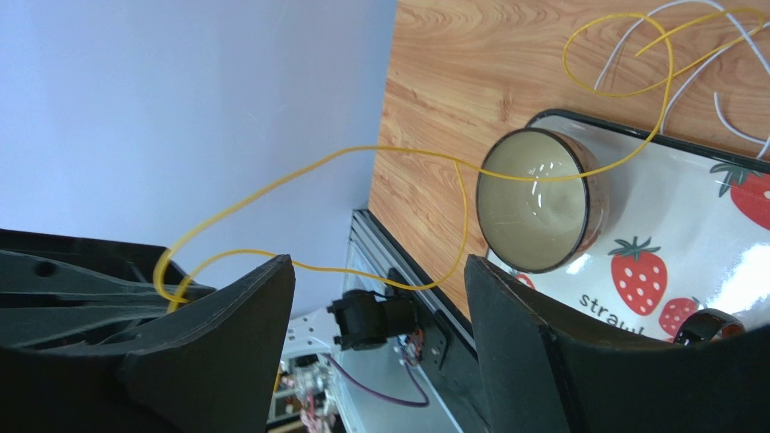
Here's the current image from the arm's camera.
> what is distance of the strawberry tray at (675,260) to the camera
A rough figure will do.
Roughly 0.30m.
> How far to go forward till I'm level with the bowl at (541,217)? A rough figure will do.
Roughly 0.17m.
> Identify whether the strawberry tray is left or right of the gripper in the image.
Right.
> right of the claw: the bowl? True or false?
True.
